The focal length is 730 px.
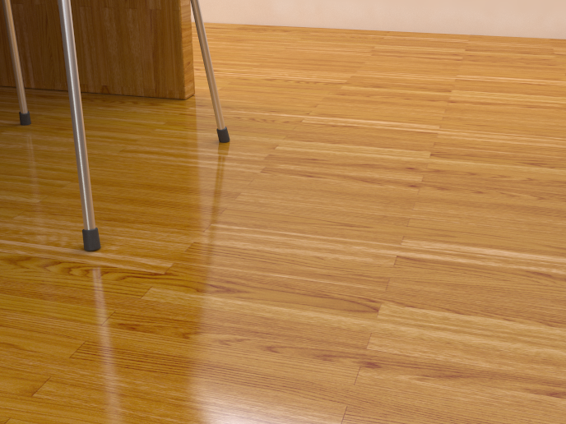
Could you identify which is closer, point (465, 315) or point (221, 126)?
point (465, 315)

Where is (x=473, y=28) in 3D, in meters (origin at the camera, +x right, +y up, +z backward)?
(0.56, 0.54, -2.12)

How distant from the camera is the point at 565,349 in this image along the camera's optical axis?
2.02 feet

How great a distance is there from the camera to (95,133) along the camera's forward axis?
1.21 m

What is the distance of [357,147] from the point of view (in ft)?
3.73

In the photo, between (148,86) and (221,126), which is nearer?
(221,126)

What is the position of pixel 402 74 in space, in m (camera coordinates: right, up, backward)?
(0.27, 0.31, -1.63)

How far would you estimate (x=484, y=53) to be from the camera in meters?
1.85

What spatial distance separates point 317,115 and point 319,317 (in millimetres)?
696

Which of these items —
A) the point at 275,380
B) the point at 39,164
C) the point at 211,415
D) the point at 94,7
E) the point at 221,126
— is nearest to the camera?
the point at 211,415

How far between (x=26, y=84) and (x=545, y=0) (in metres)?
1.41

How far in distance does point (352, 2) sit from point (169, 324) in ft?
5.65

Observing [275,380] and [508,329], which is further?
[508,329]

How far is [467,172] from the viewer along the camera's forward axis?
1026 mm

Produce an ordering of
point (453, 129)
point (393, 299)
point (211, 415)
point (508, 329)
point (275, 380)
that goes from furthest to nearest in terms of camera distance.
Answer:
point (453, 129), point (393, 299), point (508, 329), point (275, 380), point (211, 415)

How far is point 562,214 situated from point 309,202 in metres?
0.31

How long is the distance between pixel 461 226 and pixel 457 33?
1424 mm

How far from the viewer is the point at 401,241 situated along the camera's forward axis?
82 centimetres

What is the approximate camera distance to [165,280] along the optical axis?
73 cm

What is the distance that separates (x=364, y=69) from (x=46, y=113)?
0.72 metres

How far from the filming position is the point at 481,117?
1.29 m

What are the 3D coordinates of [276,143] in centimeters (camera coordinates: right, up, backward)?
(-1, 11, -116)

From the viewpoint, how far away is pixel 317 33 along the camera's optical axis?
2149 mm
